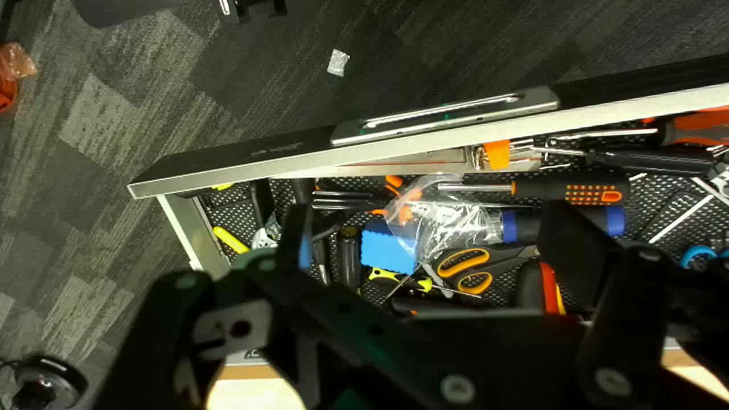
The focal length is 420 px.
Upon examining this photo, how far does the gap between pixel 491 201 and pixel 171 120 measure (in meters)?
1.142

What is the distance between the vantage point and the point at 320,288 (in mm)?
96

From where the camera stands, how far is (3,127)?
1.348 m

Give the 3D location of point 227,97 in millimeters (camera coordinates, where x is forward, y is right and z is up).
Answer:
(1231, -409, 322)

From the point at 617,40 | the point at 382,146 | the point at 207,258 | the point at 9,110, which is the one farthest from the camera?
the point at 9,110

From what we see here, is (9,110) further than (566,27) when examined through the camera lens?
Yes

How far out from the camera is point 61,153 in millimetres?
1383

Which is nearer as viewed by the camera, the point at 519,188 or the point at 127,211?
the point at 519,188

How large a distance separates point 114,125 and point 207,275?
1.450m

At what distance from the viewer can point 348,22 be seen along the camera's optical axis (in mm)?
1084

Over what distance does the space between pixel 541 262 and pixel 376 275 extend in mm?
194

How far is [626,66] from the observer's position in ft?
3.437

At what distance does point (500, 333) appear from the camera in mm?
89

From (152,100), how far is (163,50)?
162 millimetres

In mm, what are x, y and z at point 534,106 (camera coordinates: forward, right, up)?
(352, 141, 85)

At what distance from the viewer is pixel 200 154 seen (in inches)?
19.33

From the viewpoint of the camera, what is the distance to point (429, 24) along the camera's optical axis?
106.5cm

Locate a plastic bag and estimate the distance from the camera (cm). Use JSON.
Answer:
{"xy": [450, 222], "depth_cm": 46.4}

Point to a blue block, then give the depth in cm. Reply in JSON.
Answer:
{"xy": [386, 247], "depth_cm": 47.3}
